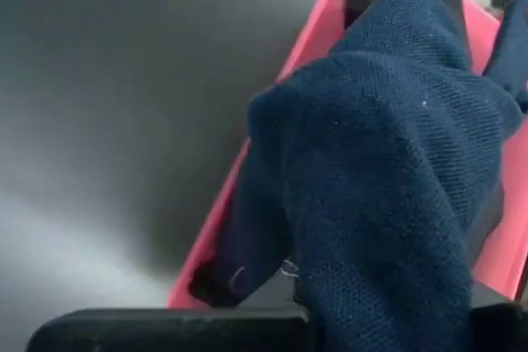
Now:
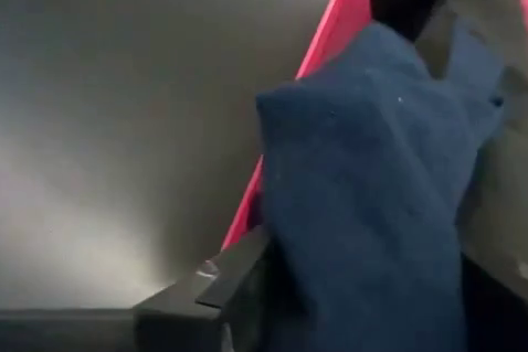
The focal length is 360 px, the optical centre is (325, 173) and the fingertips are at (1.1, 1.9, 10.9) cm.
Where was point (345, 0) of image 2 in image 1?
[324, 13]
